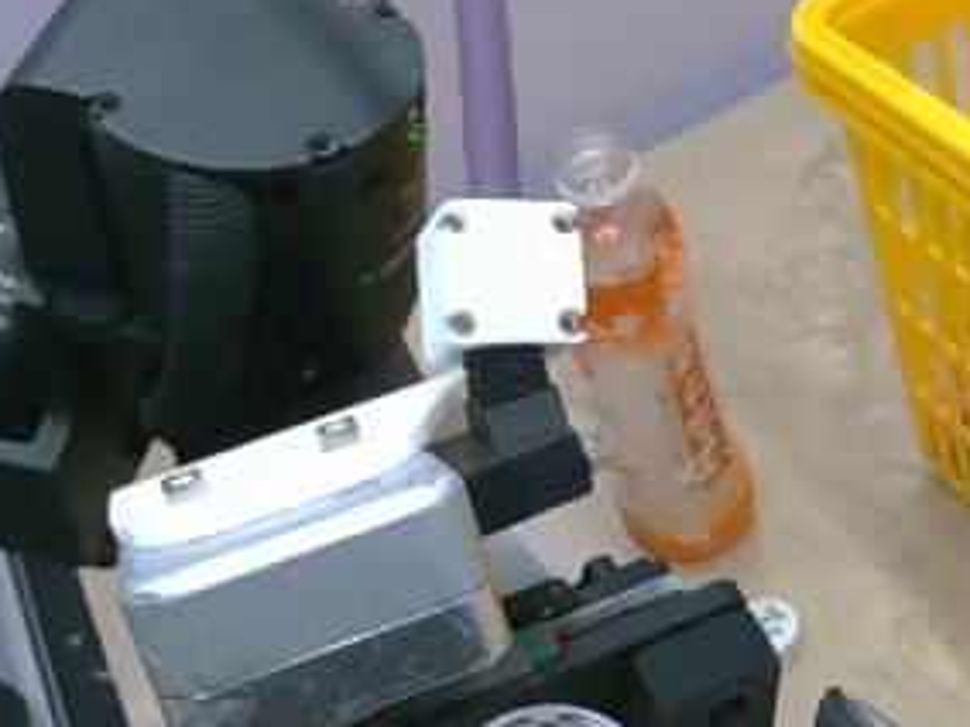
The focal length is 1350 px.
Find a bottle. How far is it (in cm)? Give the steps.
Pixel: (680, 474)
Endpoints: (579, 363), (694, 330)
Size in the image = sqrt((694 - 579)^2 + (363 - 330)^2) = 120 px
Real size: about 4.8 cm
Distance from the camera = focal length * real size / size in the image = 1350 * 4.8 / 120 = 54.0 cm
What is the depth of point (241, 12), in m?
0.22
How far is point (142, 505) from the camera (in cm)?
16.4
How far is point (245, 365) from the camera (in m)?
0.23
